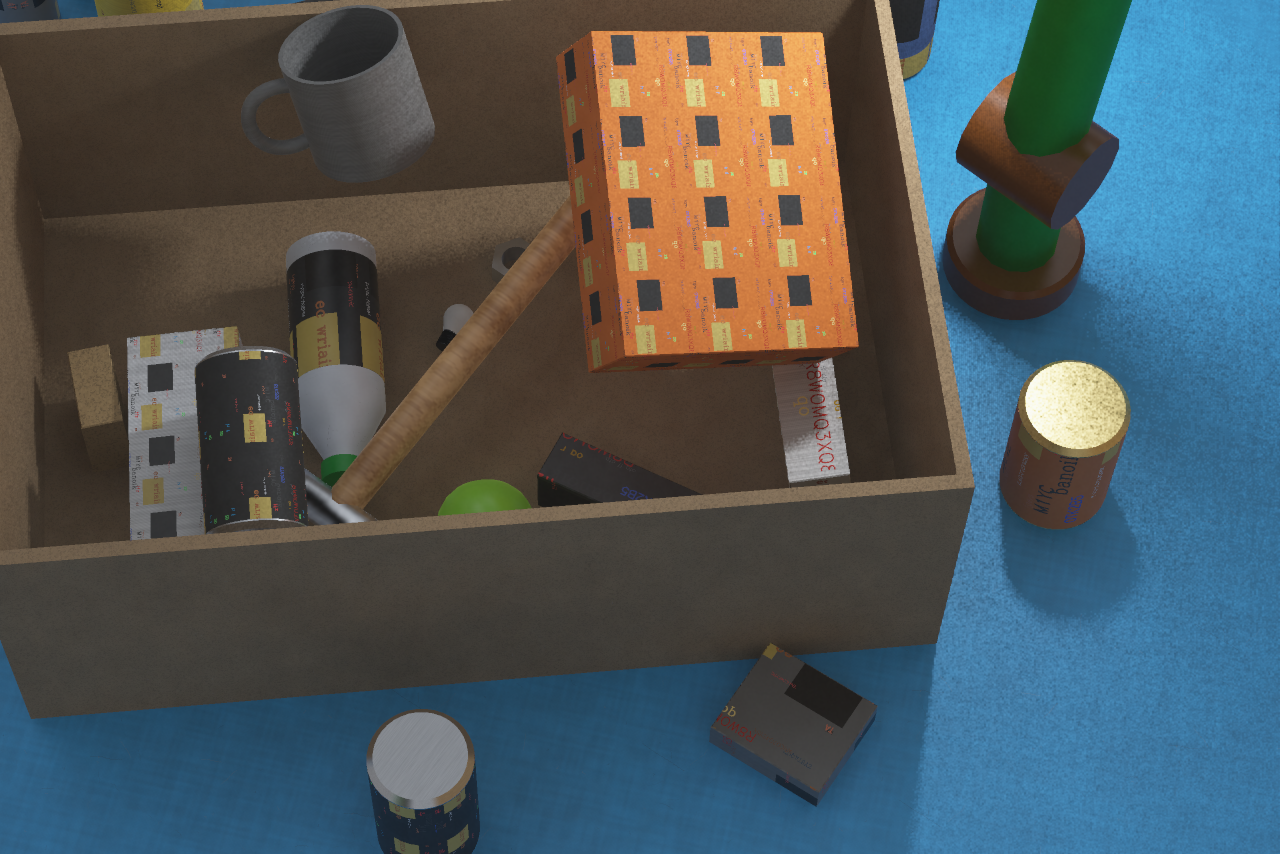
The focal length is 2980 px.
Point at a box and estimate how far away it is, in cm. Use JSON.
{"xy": [100, 407], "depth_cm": 199.1}
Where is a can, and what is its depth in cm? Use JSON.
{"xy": [1064, 444], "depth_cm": 194.0}
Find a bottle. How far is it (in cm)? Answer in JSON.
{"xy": [336, 344], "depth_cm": 201.9}
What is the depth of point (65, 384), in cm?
207.2
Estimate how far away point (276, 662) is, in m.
1.913
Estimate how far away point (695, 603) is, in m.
1.899
